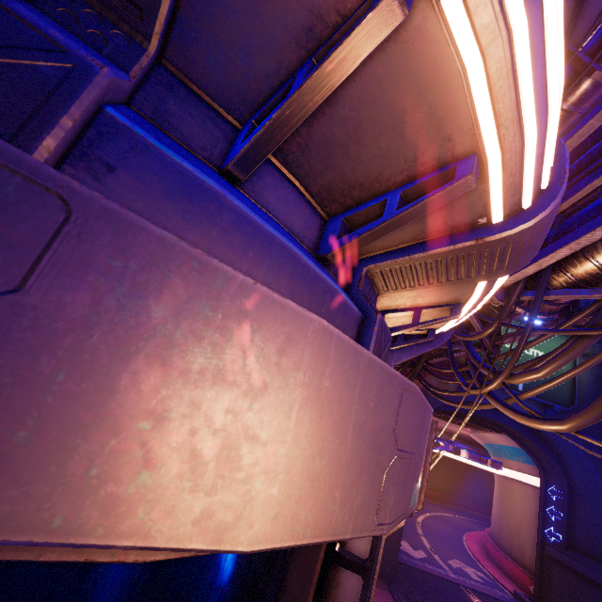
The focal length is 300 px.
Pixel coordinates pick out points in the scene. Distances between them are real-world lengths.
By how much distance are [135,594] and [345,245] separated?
180 centimetres

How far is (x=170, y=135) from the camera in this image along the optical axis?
116 cm

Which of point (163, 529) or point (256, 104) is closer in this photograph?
point (163, 529)

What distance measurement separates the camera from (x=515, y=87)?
45.8 inches

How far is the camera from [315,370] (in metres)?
0.95

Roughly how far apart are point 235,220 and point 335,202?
717 mm

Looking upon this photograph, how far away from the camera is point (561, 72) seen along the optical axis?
4.28ft

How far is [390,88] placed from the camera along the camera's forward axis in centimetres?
117

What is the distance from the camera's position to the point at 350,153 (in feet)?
4.58

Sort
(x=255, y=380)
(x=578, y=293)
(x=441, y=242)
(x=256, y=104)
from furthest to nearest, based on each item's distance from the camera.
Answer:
1. (x=578, y=293)
2. (x=441, y=242)
3. (x=256, y=104)
4. (x=255, y=380)

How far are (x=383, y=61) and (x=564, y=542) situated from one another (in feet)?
106

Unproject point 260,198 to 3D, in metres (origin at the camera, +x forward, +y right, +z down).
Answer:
(1.40, -0.19, -0.48)

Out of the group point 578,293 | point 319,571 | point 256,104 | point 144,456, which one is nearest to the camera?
point 144,456

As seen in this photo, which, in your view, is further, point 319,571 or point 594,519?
point 594,519

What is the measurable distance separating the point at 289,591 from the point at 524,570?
34.6 meters

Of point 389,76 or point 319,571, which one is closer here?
point 389,76

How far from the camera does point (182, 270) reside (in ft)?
2.43

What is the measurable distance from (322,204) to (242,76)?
0.69 metres

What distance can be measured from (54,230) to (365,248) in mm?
1651

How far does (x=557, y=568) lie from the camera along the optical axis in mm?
20906

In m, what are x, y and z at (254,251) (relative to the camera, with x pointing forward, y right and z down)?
(1.17, -0.18, -0.19)

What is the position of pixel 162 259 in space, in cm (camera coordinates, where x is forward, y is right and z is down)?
(72, -33, -10)

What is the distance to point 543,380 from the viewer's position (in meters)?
21.3
